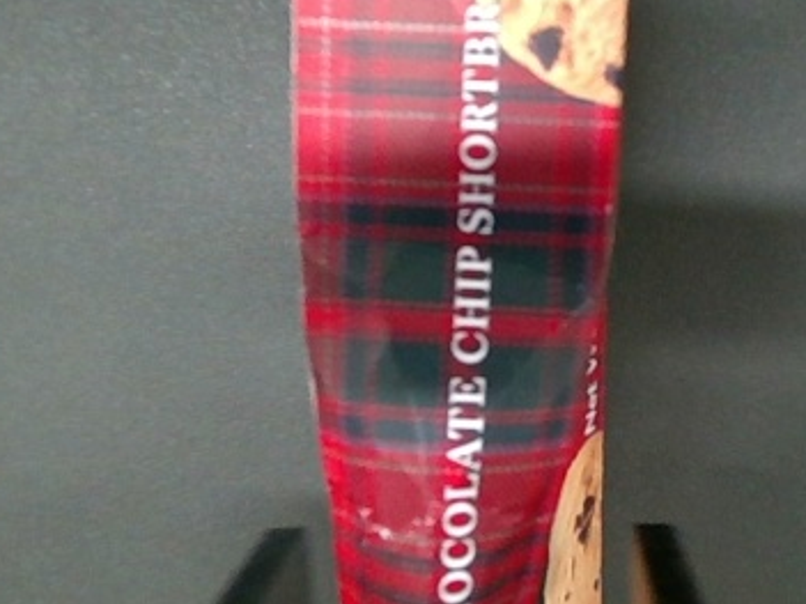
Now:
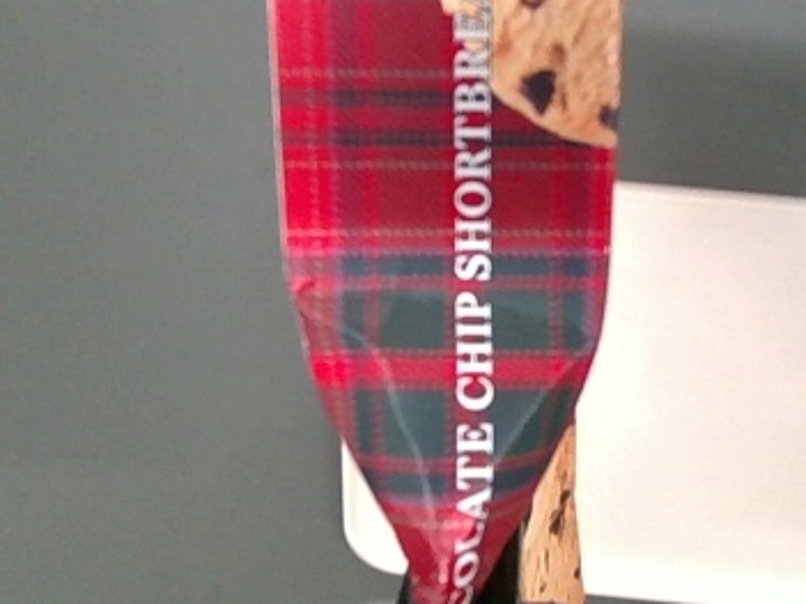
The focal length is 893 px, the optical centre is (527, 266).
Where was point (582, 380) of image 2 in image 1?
moved
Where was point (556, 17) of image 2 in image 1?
moved
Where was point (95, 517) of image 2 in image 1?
out of view
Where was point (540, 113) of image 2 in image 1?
moved
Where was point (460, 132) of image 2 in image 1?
moved
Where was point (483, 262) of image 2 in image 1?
moved
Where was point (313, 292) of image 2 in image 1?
moved
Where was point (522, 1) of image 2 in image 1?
moved
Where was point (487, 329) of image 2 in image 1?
moved
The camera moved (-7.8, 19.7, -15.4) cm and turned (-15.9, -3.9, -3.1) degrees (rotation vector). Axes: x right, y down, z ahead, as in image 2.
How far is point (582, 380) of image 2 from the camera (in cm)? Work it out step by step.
Same point in image 1: it moved, so can't triangulate
Estimated depth ~ 10.3 cm
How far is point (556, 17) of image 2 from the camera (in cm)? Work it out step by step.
Same point in image 1: it moved, so can't triangulate
Estimated depth ~ 9.1 cm
